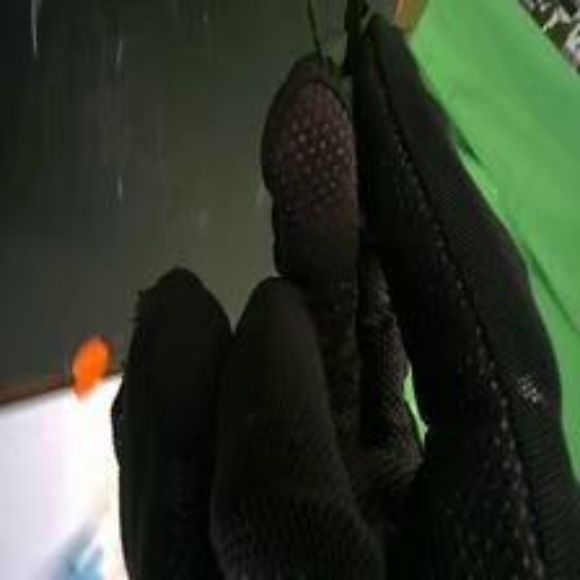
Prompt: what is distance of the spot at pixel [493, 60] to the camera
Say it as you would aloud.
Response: One hundred twenty-three centimetres.

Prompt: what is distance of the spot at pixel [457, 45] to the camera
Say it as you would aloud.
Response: One hundred twenty-seven centimetres.

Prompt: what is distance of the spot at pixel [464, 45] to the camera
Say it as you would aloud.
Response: One hundred twenty-six centimetres.

